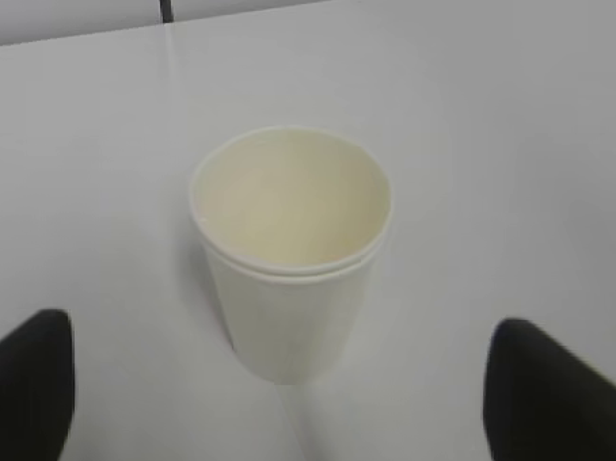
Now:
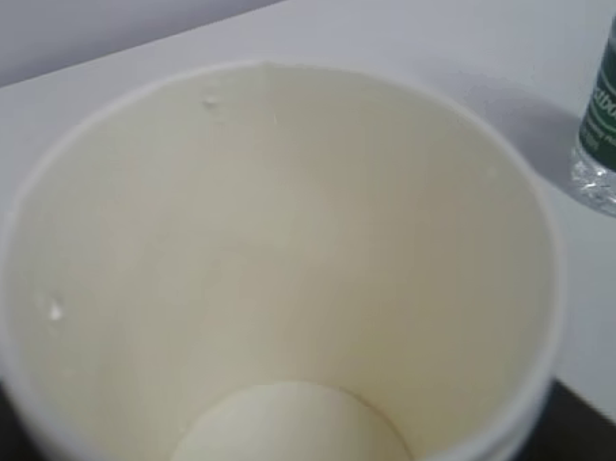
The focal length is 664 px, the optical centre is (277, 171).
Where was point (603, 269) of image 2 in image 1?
out of view
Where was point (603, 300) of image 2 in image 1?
out of view
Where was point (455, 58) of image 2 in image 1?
out of view
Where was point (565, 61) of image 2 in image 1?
out of view
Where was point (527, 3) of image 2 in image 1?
out of view
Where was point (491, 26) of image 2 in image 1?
out of view
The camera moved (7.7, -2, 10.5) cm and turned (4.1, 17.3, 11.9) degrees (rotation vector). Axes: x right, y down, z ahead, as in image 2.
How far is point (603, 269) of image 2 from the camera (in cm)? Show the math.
In image 1: out of view, so can't triangulate
Estimated depth ~ 28.7 cm
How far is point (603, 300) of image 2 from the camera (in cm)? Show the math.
In image 1: out of view, so can't triangulate
Estimated depth ~ 27.2 cm
